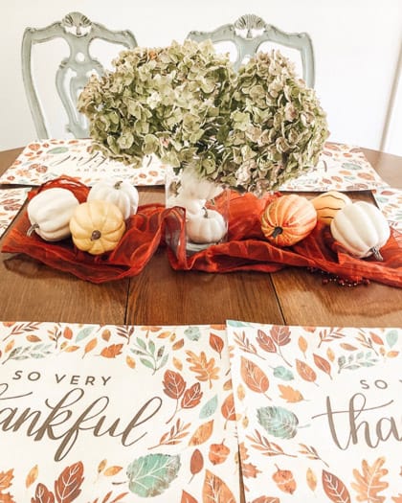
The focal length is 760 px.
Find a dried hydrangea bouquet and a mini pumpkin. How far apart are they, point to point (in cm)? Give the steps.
Dried hydrangea bouquet: pixel (207, 125), depth ~ 120.6 cm
Mini pumpkin: pixel (361, 229), depth ~ 131.9 cm
Offset in the image plane ~ 31.3 cm
Depth offset = 131.9 - 120.6 = 11.3 cm
Straight-line distance = sqrt(offset in the image plane**2 + depth offset**2) = sqrt(31.3**2 + 11.3**2) = 33.3 cm
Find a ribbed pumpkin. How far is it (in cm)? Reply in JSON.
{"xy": [288, 219], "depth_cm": 136.1}
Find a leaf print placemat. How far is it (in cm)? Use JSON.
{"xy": [338, 171], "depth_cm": 172.5}
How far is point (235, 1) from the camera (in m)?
2.510
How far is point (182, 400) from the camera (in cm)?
110.5
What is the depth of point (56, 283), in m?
1.315
